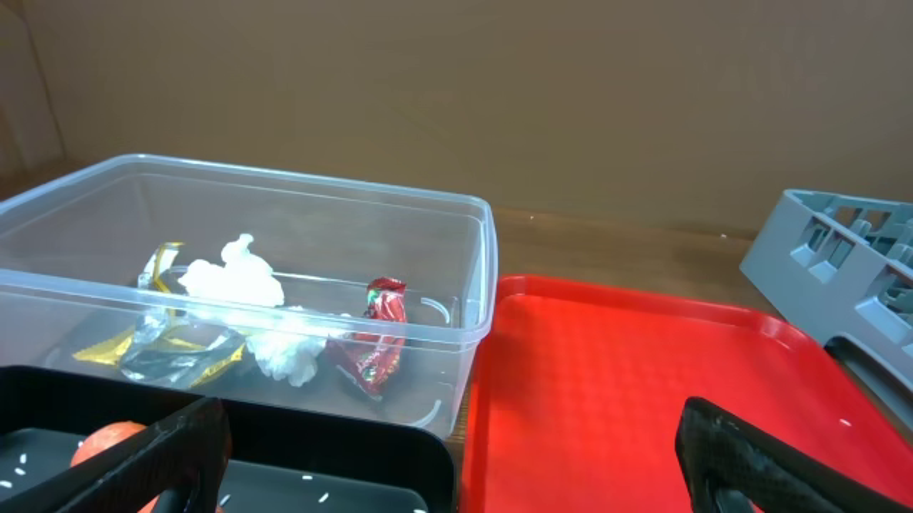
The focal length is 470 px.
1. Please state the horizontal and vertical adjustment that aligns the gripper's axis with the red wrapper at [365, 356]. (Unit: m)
Left 0.051 m, down 0.095 m.
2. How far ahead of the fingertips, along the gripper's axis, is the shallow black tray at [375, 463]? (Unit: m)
0.110 m.
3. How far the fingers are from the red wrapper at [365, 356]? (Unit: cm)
17.7 cm.
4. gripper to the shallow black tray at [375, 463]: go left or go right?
Left.
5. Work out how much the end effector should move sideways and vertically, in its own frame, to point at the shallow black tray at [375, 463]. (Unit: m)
Left 0.045 m, down 0.146 m.
